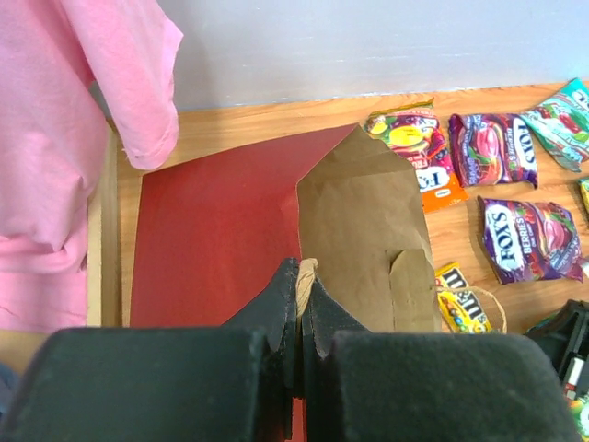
- From this vantage point, how far off is the purple packet @ (529, 238) (centimetres)? A rough figure will do. Digits only.
= 52
- Which object has the greater depth, the point at (126, 206) or the point at (573, 186)?
= point at (573, 186)
- Given the point at (496, 299) and the point at (571, 385), return the one closer to the camera.
= point at (571, 385)
